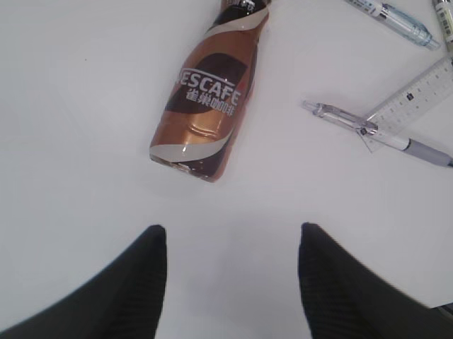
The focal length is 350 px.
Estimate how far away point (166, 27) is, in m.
0.292
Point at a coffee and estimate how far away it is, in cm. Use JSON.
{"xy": [209, 106], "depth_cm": 23.6}
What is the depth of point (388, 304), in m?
0.073
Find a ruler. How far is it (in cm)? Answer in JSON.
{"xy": [417, 88], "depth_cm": 29.7}
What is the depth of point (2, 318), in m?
0.280
